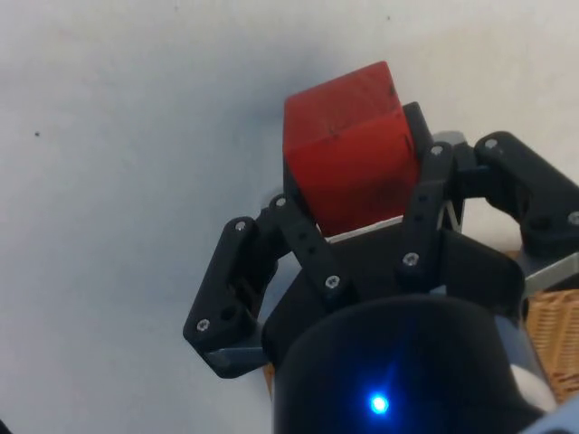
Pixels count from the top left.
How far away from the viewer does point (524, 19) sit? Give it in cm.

It's roughly 29.8 centimetres from the lens.

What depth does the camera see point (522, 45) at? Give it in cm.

Depth: 30.7 centimetres.

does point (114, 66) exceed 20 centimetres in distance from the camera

yes

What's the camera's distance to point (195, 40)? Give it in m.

That's 0.308 metres.

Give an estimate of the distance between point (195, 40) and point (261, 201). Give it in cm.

Best guess: 11.5 centimetres.

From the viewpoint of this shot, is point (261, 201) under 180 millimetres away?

no

